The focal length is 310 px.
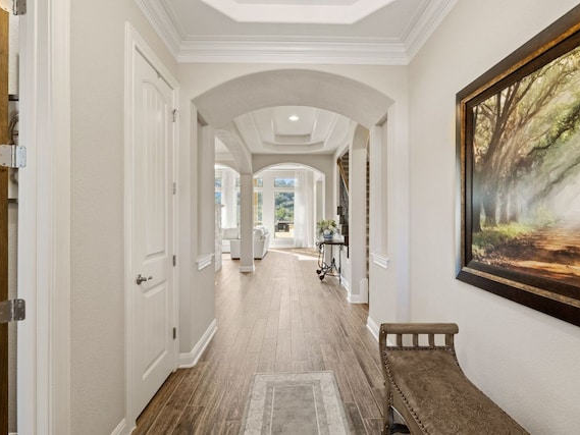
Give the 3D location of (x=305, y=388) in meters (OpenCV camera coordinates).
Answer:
(0.12, 1.28, 2.36)

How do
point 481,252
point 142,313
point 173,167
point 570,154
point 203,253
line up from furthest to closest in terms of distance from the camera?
point 203,253, point 173,167, point 142,313, point 481,252, point 570,154

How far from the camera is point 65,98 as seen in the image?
4.44ft

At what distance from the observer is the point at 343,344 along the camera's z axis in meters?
3.16

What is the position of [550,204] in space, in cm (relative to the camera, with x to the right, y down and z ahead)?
(102, -5, 121)

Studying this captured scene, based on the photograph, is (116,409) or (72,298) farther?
(116,409)

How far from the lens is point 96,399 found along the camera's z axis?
5.22 feet

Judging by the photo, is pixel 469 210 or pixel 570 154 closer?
pixel 570 154

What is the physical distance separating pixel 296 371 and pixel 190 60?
2841 millimetres

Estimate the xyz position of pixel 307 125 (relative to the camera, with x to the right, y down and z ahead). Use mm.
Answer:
(349, -1828, 6273)

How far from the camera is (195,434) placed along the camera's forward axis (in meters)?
1.91

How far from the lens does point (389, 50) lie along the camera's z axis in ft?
9.13

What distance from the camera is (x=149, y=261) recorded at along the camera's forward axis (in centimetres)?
217

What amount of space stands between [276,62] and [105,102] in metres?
1.61

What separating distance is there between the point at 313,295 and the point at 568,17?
4474mm

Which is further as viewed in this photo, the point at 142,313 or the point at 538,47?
the point at 142,313

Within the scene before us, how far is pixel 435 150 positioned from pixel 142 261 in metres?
2.19

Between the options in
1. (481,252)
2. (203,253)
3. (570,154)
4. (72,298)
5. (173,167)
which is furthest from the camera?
(203,253)

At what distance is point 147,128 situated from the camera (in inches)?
84.9

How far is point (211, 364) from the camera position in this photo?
2.79 m

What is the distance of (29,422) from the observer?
49.8 inches

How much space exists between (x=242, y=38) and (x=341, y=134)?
369 cm

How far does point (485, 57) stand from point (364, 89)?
1.31 meters
